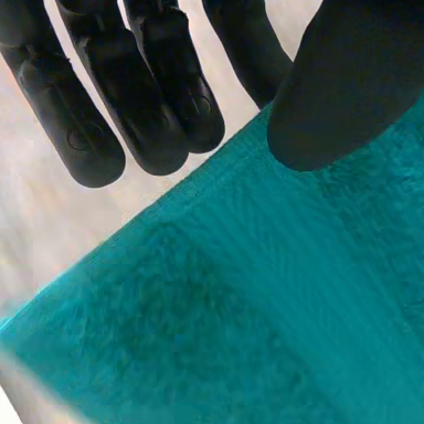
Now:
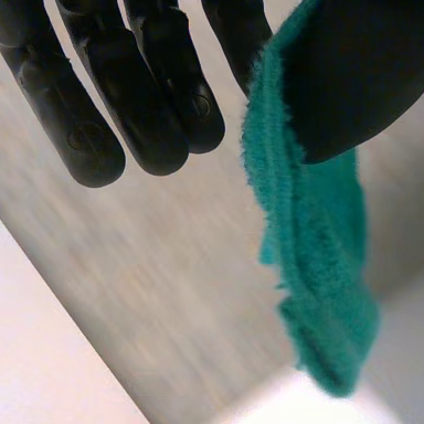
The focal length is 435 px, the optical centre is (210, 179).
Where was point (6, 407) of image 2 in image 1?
out of view
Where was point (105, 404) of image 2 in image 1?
out of view
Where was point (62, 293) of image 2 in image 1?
out of view
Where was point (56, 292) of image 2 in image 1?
out of view
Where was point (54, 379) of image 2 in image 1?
out of view
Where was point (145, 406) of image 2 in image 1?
out of view
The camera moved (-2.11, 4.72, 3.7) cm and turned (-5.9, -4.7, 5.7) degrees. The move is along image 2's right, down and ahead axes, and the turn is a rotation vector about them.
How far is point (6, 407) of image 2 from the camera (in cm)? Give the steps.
Same point in image 1: out of view, so can't triangulate
Depth ≈ 48.6 cm
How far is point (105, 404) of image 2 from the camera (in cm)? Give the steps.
Same point in image 1: out of view, so can't triangulate
Depth ≈ 52.7 cm
